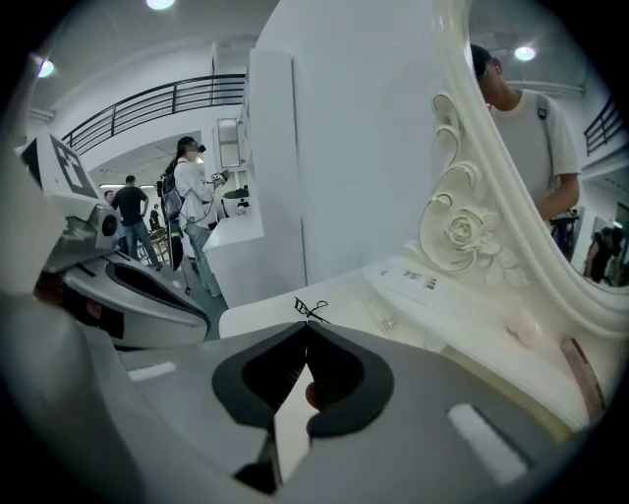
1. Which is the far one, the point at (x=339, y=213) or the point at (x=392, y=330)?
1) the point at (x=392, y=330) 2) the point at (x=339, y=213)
2) the point at (x=339, y=213)
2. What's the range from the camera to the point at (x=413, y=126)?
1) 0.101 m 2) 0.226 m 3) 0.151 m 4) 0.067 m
2) 0.226 m
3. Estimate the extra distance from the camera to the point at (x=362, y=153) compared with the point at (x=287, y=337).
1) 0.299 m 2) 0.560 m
1) 0.299 m
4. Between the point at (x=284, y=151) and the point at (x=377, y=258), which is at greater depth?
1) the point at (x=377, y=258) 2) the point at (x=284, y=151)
2) the point at (x=284, y=151)
